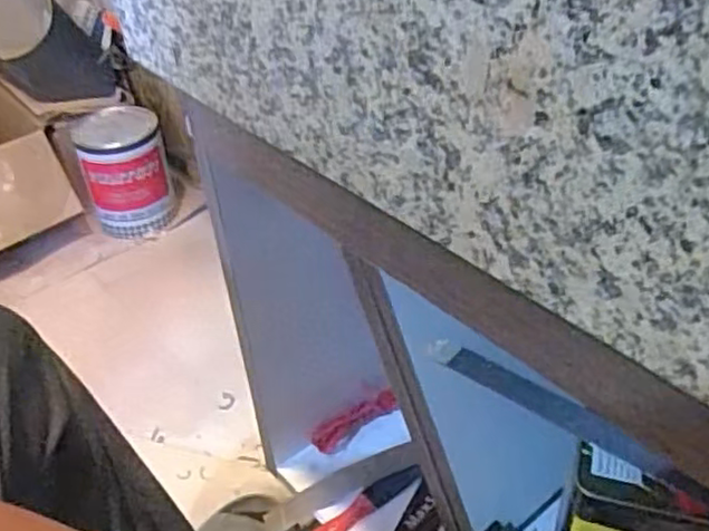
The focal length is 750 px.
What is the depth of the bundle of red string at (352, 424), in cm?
89.2
